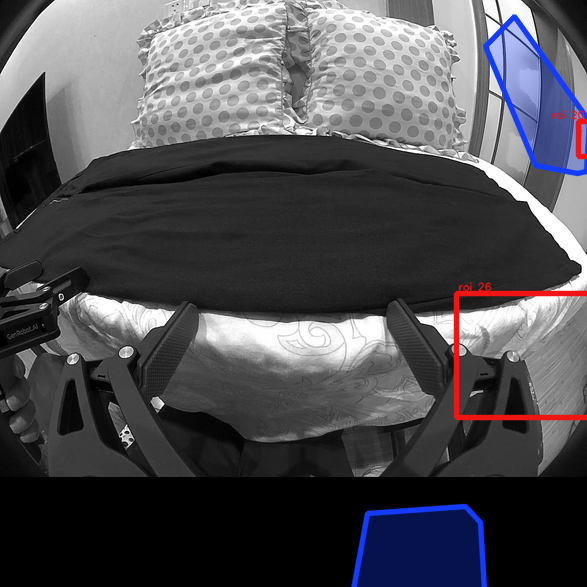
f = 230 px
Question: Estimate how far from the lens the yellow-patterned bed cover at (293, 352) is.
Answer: approximately 3.9 inches

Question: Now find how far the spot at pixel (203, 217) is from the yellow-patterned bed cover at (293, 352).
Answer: approximately 5.3 inches

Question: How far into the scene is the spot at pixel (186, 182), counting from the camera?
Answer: approximately 9.9 inches

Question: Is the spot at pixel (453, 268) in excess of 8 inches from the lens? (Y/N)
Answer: N

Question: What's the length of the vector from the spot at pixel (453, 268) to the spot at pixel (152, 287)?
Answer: approximately 7.6 inches

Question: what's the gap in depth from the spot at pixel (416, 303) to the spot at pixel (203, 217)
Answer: approximately 2.8 inches

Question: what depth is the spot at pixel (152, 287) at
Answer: approximately 4.6 inches

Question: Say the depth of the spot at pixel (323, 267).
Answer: approximately 5.1 inches

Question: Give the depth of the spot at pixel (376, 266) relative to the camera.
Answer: approximately 5.0 inches

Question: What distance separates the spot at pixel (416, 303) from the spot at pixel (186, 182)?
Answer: approximately 10.5 inches

